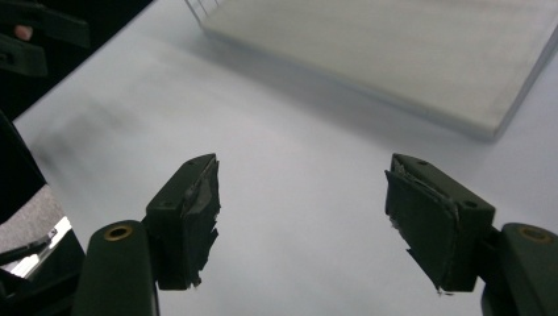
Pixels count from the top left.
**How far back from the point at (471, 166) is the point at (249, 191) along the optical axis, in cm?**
Estimated 5.6 cm.

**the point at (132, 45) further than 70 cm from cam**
No.

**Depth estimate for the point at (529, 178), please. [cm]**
The depth is 20.1 cm.

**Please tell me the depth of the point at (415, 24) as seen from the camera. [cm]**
Estimated at 29.0 cm.

